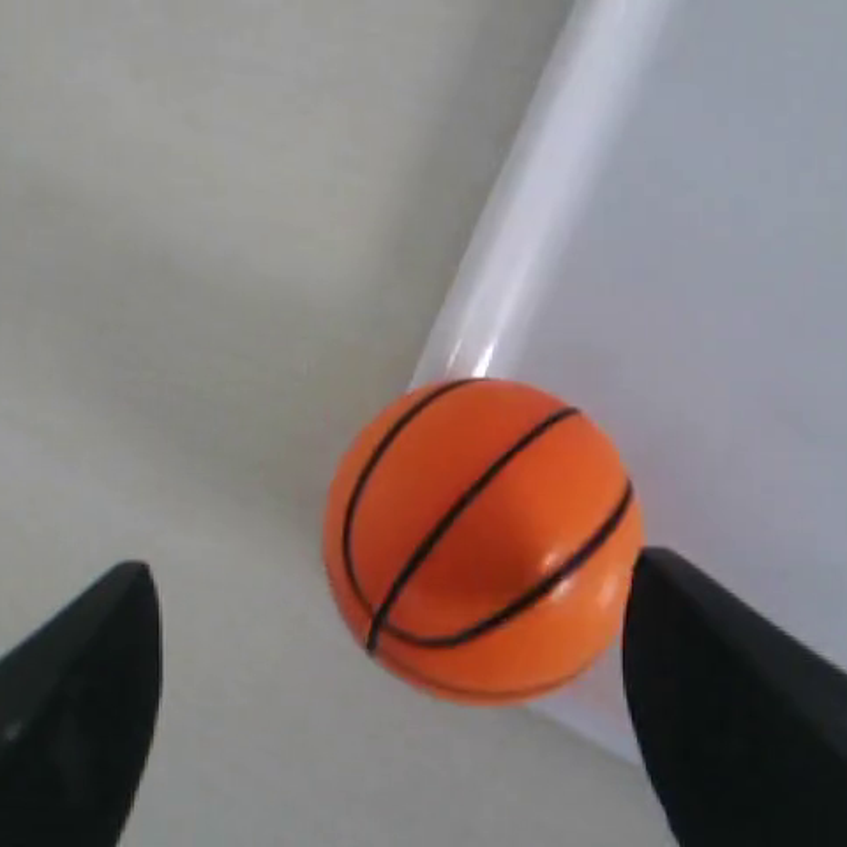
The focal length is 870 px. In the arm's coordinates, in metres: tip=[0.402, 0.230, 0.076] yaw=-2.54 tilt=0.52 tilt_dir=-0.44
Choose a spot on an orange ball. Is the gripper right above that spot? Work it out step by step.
Orange ball: pixel (482, 539)
Where the gripper would land: (436, 607)
Gap right in the image ≈ 0.007 m
Gap up in the image ≈ 0.011 m
Image right, in the arm's axes = (cos(yaw), sin(yaw)) = (cos(-2.54), sin(-2.54)) = (-0.824, -0.566)
Image up, in the arm's axes = (-sin(yaw), cos(yaw)) = (0.566, -0.824)
Move = gap right · image right + gap up · image up = 0.007 · (-0.824, -0.566) + 0.011 · (0.566, -0.824) = (0.000, -0.013) m
New position = tip + move = (0.402, 0.230) + (0.000, -0.013) = (0.402, 0.217) m
Length of the move = √(0.000² + (-0.013)²) = 0.013 m
Lined up (within 0.02 m)? 0.013 < 0.02, so yes
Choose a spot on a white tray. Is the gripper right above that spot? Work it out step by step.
White tray: pixel (817, 353)
Where the gripper would land: (436, 607)
Gap right in the image ≈ 0.069 m
Gap up in the image ≈ 0.047 m
Image right, in the arm's axes = (cos(yaw), sin(yaw)) = (cos(-2.54), sin(-2.54)) = (-0.824, -0.566)
Image up, in the arm's axes = (-sin(yaw), cos(yaw)) = (0.566, -0.824)
Move = gap right · image right + gap up · image up = 0.069 · (-0.824, -0.566) + 0.047 · (0.566, -0.824) = (-0.030, -0.078) m
New position = tip + move = (0.402, 0.230) + (-0.030, -0.078) = (0.372, 0.152) m
Length of the move = √((-0.030)² + (-0.078)²) = 0.084 m
Lined up (within 0.02 m)? 0.084 ≥ 0.02, so no
